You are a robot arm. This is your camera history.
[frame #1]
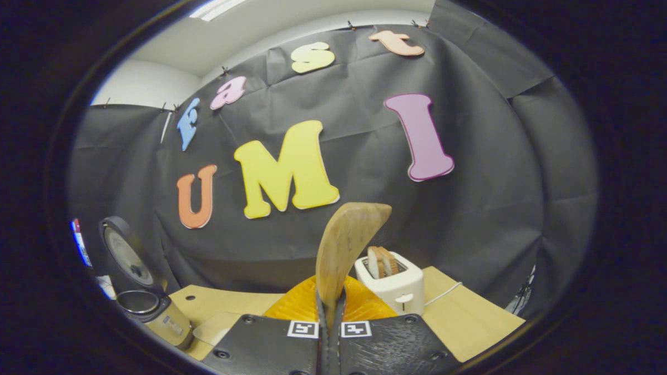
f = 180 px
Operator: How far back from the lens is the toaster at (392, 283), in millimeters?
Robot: 293
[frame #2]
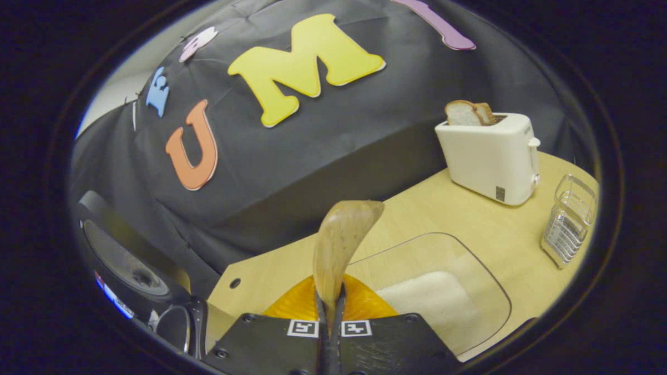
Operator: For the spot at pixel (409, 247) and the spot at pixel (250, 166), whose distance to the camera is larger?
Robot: spot at pixel (250, 166)
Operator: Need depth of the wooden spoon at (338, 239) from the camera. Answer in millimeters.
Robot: 91
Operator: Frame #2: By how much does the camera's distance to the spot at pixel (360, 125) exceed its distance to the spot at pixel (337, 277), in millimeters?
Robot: 334
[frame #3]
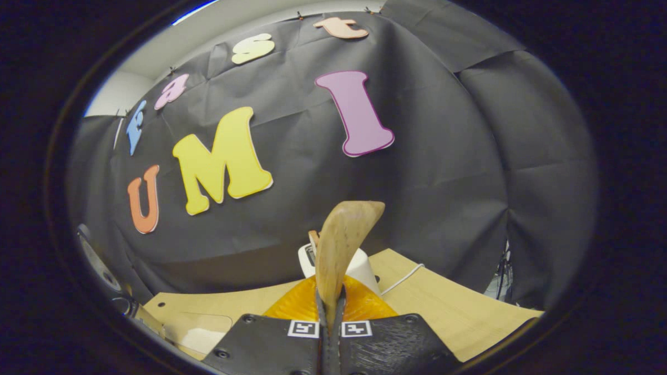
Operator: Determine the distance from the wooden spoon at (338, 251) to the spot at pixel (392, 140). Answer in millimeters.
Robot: 478
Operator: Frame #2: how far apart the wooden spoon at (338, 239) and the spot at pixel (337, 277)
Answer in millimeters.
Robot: 26
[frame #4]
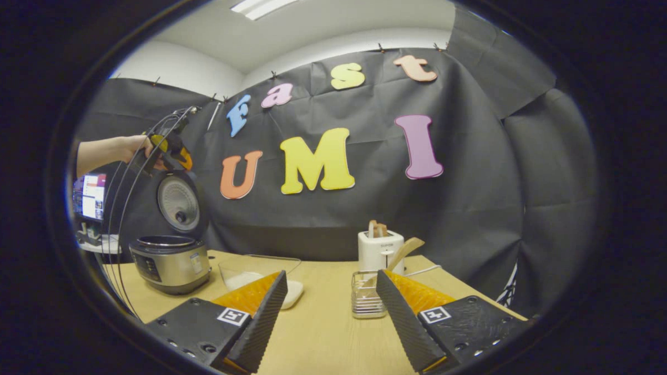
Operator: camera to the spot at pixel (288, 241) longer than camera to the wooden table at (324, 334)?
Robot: Yep
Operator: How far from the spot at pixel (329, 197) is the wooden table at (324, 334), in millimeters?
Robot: 604
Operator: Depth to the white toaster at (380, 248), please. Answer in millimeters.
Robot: 461
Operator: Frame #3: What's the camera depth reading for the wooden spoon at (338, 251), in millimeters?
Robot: 91
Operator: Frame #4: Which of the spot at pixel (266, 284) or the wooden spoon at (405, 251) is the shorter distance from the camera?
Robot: spot at pixel (266, 284)
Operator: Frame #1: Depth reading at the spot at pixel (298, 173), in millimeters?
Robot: 566
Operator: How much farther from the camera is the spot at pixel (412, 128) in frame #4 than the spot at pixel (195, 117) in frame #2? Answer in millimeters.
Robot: 236
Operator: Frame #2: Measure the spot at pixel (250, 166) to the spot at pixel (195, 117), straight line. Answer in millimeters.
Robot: 322
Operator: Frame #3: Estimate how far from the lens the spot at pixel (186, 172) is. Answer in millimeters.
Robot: 474
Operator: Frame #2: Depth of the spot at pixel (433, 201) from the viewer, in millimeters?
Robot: 396
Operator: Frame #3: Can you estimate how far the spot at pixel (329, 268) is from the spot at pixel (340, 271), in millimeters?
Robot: 7
